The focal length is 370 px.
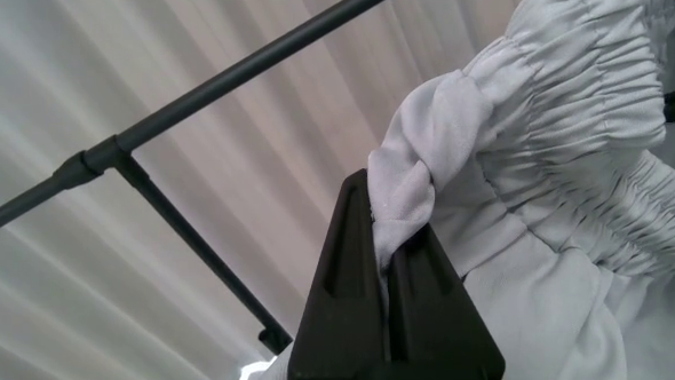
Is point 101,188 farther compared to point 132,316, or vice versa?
point 132,316

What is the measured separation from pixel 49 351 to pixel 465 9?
1.768 meters

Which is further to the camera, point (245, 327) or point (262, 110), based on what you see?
point (245, 327)

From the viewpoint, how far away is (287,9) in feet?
3.381

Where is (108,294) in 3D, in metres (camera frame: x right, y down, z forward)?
(-0.771, 0.353, 1.247)

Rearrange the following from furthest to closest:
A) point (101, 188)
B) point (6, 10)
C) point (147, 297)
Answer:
point (147, 297) > point (101, 188) > point (6, 10)

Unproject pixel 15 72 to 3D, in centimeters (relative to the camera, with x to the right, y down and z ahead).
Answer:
(-81.6, -29.8, 94.2)

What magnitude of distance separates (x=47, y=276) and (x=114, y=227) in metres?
0.264

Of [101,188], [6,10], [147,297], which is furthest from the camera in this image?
[147,297]

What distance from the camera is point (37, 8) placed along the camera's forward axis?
2.953 feet

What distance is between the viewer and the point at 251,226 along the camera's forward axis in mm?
1276

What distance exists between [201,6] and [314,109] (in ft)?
1.337

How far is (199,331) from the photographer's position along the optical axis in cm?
142.7

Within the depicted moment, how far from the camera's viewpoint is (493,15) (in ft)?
3.800

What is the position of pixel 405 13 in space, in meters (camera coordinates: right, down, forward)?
(0.202, -0.523, 1.095)

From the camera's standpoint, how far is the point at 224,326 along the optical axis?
1.444 meters

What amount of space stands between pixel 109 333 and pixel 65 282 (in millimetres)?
250

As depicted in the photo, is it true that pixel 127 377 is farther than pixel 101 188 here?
Yes

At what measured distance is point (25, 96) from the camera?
0.968m

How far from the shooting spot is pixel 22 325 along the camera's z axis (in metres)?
1.195

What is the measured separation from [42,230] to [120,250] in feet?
0.705

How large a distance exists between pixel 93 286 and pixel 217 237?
43.4cm

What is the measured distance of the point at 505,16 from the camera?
1.151 metres
